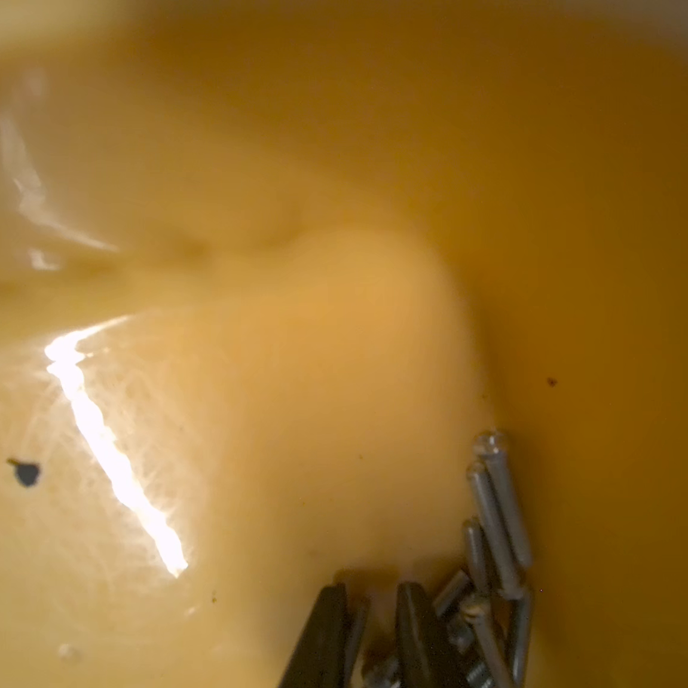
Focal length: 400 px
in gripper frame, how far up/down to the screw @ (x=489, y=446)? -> 31 mm up.
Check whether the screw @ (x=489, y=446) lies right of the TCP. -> Yes.
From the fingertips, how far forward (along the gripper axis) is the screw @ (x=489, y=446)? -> About 16 mm.
